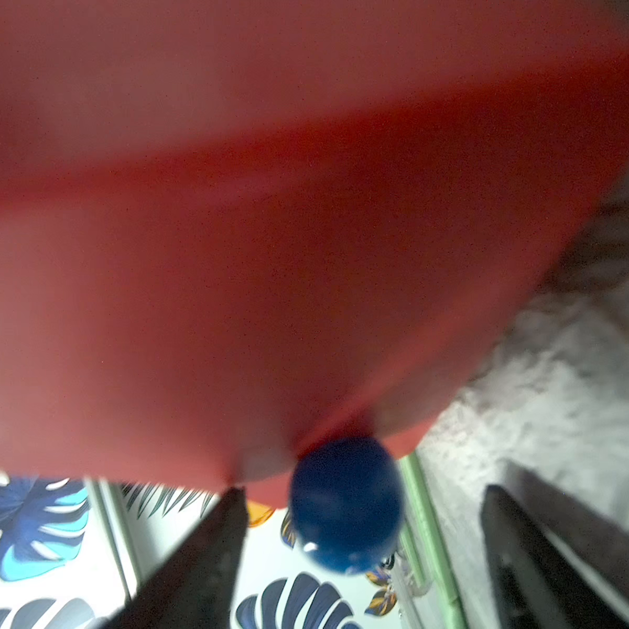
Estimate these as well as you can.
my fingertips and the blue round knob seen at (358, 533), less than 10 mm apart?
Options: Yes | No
No

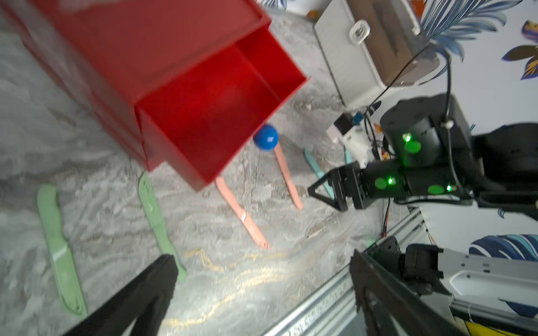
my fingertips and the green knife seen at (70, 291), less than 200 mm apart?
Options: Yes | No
No

